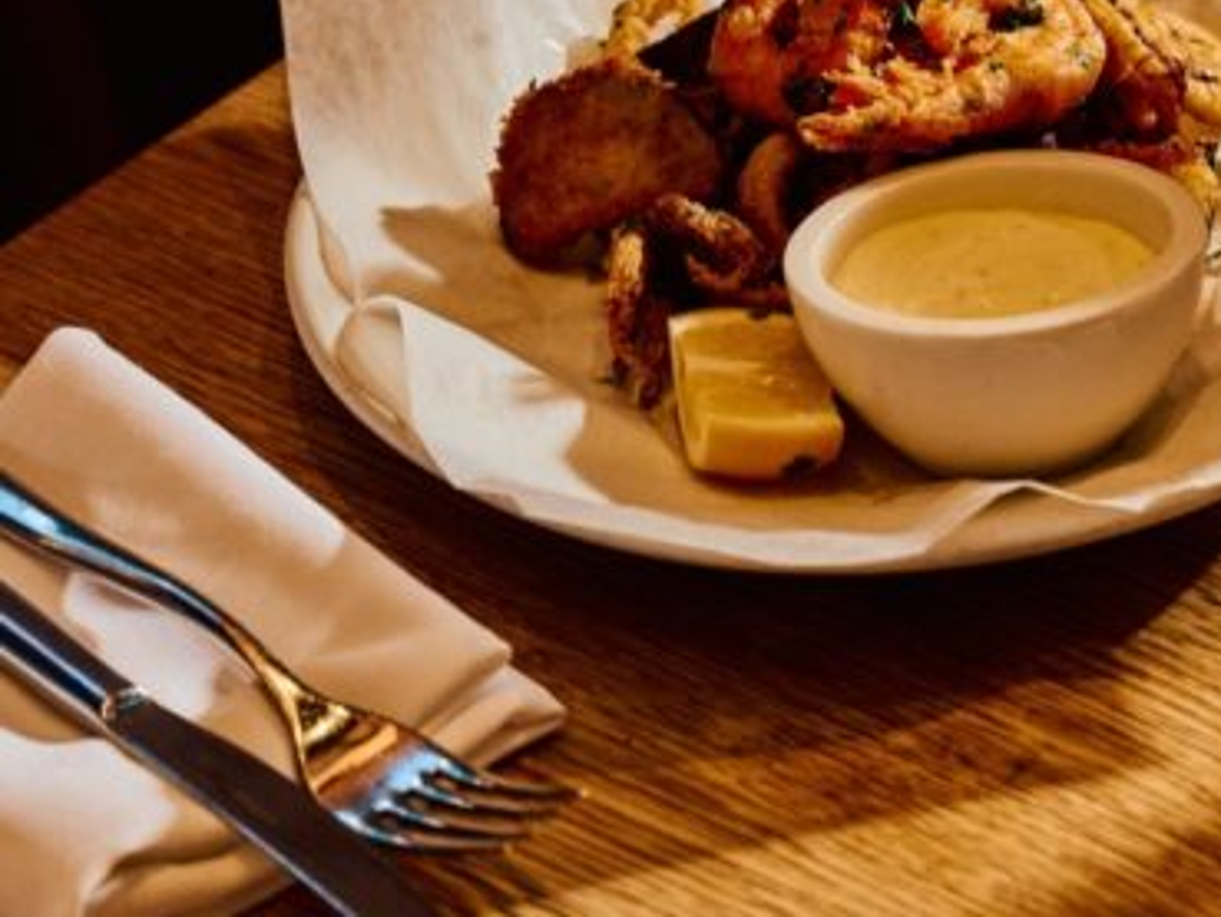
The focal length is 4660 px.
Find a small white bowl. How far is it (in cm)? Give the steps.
Position in the image: (1017, 352)
Opposite edges: (809, 345), (1199, 289)
Span in the image = sqrt((1199 - 809)^2 + (345 - 289)^2) = 394 px
Actual span: about 7.2 cm
Distance from the camera = focal length * actual span / span in the image = 4660 * 7.2 / 394 = 85.2 cm
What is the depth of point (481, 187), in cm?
95.6
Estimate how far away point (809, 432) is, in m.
0.859
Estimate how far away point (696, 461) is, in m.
0.864
